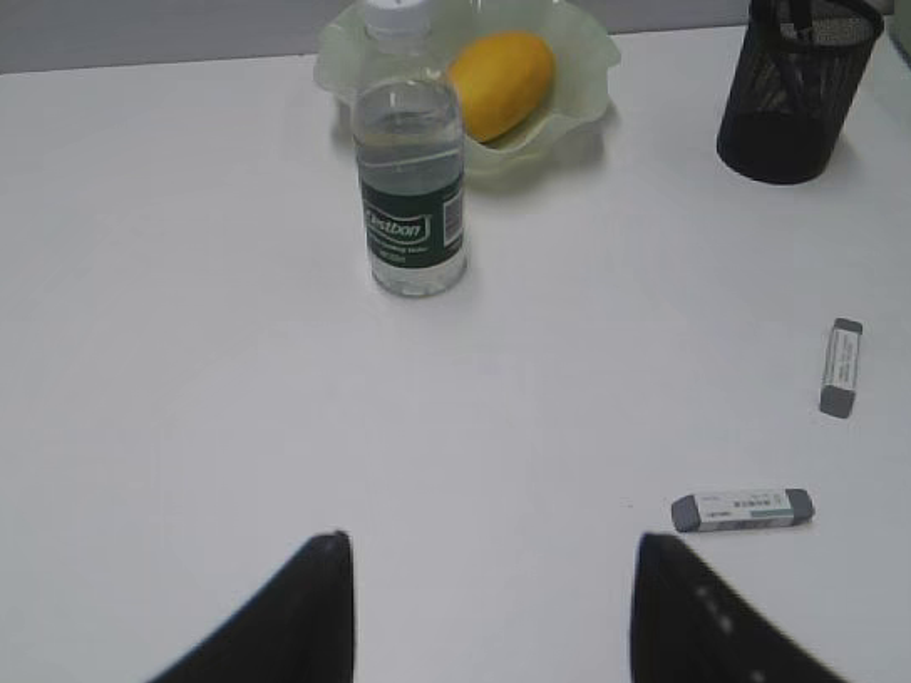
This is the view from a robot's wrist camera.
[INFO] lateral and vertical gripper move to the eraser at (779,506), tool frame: right: 0.142 metres, down: 0.126 metres
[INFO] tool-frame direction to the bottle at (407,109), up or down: up
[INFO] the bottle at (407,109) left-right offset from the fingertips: left: 0.037 metres
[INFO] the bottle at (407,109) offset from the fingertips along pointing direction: 0.334 metres
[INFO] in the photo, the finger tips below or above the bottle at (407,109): below
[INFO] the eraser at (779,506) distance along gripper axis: 0.247 metres
